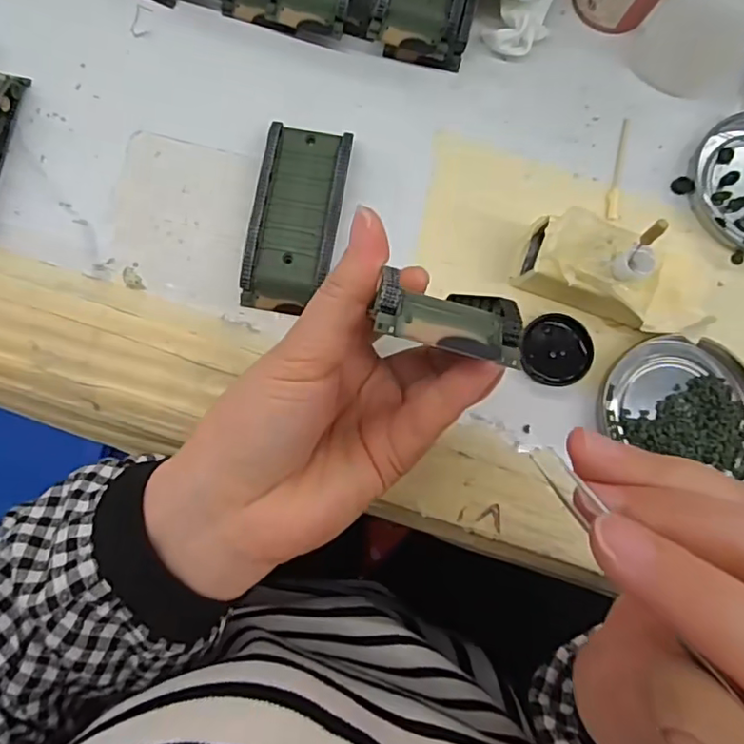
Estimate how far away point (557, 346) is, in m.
0.29
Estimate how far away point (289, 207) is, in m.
0.29
